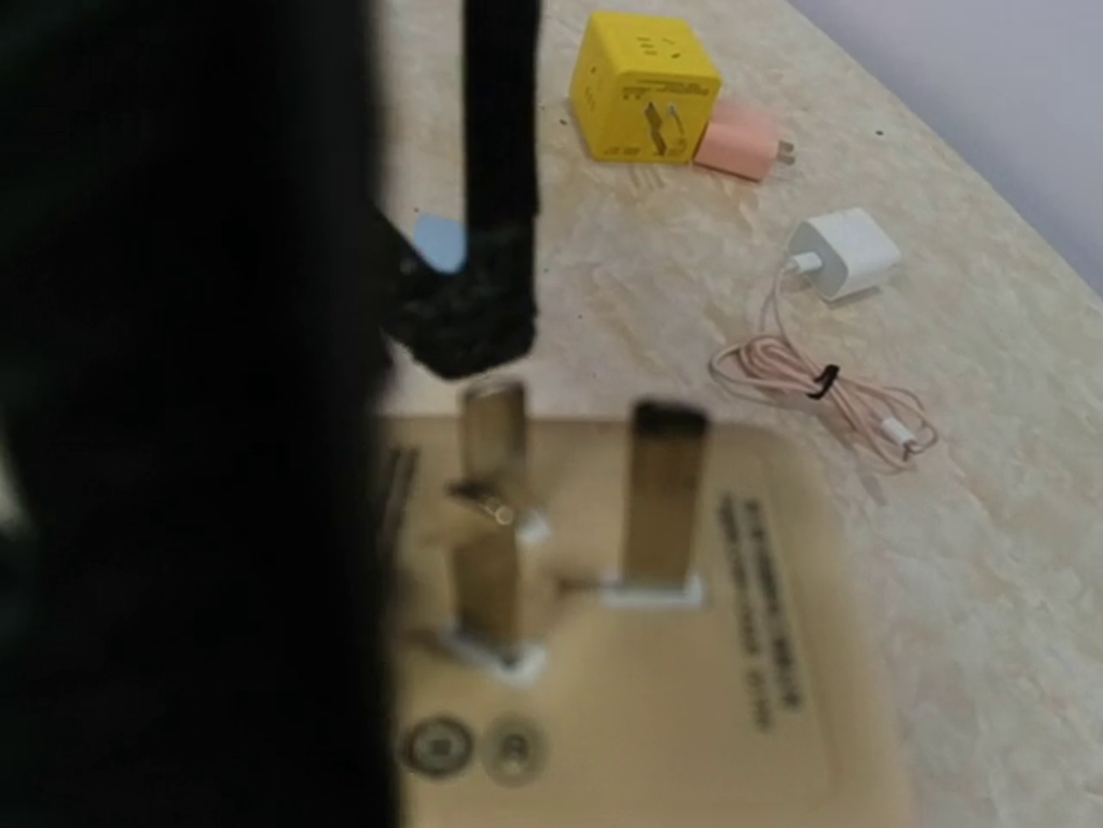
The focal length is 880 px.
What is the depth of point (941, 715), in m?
0.319
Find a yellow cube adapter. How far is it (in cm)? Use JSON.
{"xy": [645, 85], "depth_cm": 43.0}
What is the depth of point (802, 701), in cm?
6.8
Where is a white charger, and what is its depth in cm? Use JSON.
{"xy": [845, 250], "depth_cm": 42.5}
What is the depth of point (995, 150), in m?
0.562
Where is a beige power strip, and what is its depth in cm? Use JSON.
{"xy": [717, 699], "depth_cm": 6.8}
